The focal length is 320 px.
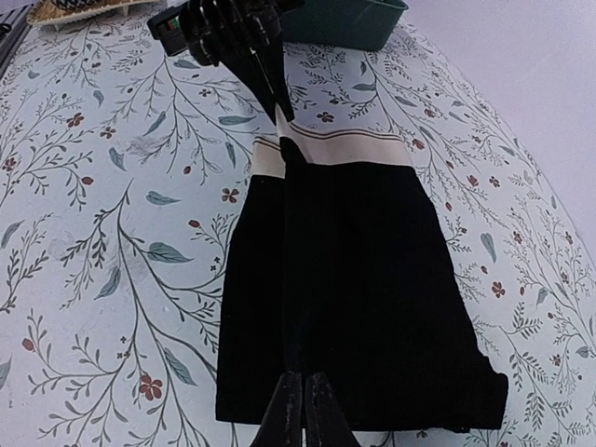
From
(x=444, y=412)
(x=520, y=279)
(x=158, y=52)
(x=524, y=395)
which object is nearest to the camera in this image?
(x=444, y=412)

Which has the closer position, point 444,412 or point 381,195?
point 444,412

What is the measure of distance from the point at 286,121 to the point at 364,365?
0.169 m

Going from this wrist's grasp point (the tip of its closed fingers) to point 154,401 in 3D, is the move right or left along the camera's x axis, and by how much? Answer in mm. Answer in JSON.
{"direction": "left", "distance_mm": 87}

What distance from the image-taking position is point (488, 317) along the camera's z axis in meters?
0.230

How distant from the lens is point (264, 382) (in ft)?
0.559

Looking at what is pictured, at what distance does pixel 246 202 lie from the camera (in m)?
0.234

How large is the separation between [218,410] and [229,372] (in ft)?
0.079

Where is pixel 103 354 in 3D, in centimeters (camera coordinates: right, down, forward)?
(-12.0, 8.2, 15.8)

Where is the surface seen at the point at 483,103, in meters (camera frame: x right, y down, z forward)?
(0.297, -0.189, 0.427)

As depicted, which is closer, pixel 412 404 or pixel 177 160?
pixel 412 404

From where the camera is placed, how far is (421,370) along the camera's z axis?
182mm

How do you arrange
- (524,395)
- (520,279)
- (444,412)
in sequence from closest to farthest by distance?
(444,412)
(524,395)
(520,279)

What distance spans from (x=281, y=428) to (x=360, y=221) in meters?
0.185

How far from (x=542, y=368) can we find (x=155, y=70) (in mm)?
496

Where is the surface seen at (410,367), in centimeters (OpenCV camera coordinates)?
(7.2, 9.5, 18.3)

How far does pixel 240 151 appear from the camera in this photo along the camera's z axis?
26.1cm

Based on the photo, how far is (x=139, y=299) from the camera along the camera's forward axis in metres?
0.181

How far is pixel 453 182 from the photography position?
30.4 centimetres

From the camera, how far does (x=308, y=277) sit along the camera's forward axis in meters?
0.203

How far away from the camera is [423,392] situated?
0.174 metres

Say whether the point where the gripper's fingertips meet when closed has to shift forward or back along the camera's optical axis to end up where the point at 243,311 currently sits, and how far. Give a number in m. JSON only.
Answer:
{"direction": "forward", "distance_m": 0.098}

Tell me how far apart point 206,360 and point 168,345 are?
2.5 centimetres

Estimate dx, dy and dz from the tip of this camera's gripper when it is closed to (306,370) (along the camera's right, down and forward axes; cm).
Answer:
(0.3, 3.7, 8.3)

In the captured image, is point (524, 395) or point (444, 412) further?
point (524, 395)

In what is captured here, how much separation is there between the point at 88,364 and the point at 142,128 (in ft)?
0.651

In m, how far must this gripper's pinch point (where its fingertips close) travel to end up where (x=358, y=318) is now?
0.111
